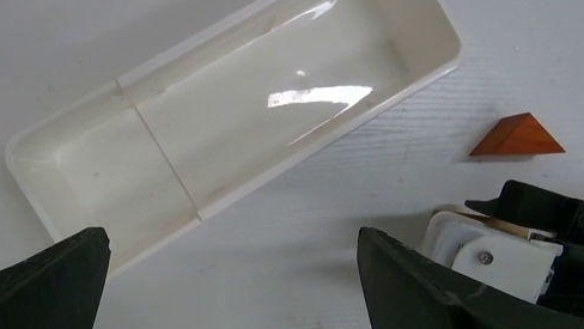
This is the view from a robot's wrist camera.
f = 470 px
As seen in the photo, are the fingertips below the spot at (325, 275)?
No
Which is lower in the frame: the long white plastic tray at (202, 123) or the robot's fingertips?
The robot's fingertips
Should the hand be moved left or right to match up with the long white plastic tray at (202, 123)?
Left
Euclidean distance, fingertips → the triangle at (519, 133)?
0.277 meters
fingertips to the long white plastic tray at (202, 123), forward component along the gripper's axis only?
0.163 meters
